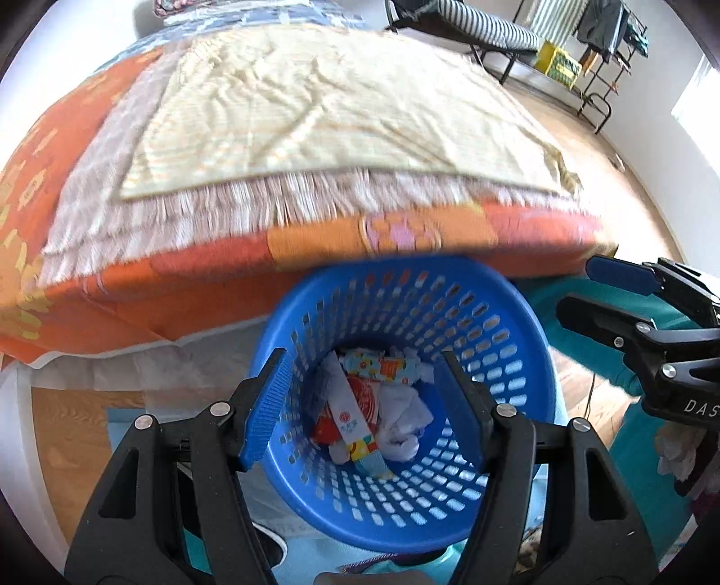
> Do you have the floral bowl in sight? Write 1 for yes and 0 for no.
0
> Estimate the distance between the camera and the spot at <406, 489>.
The depth is 24.0cm.
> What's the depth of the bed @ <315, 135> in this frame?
The bed @ <315, 135> sits about 18.8cm away.
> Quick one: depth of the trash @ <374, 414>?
Around 34.0cm.
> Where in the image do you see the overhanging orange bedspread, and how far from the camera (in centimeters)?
<158, 279>, 13.1cm
